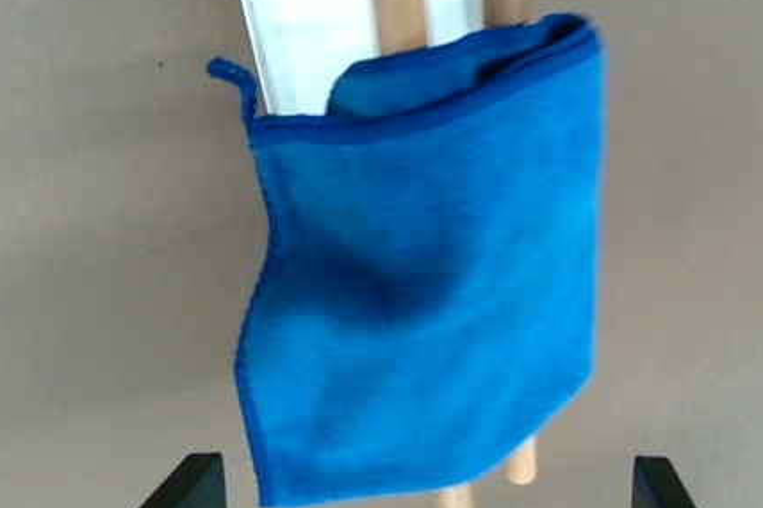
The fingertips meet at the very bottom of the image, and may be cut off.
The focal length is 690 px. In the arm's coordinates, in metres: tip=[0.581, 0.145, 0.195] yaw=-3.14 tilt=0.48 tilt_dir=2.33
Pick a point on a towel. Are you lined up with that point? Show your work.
Towel: at (418, 332)
Going straight down, the gripper lands at: (377, 369)
Error right in the picture ≈ 0.012 m
Error up in the picture ≈ 0.014 m
Picture right, in the arm's axes = (cos(yaw), sin(yaw)) = (cos(-3.14), sin(-3.14)) = (-1.000, -0.002)
Picture up, in the arm's axes = (-sin(yaw), cos(yaw)) = (0.002, -1.000)
Move = error right × picture right + error up × picture up = 0.012 × (-1.000, -0.002) + 0.014 × (0.002, -1.000) = (-0.012, -0.014) m
Goal = tip + move = (0.581, 0.145) + (-0.012, -0.014) = (0.569, 0.131) m
Length of the move = √((-0.012)² + (-0.014)²) = 0.018 m
Lined up (within 0.02 m)? 0.018 < 0.02, so yes
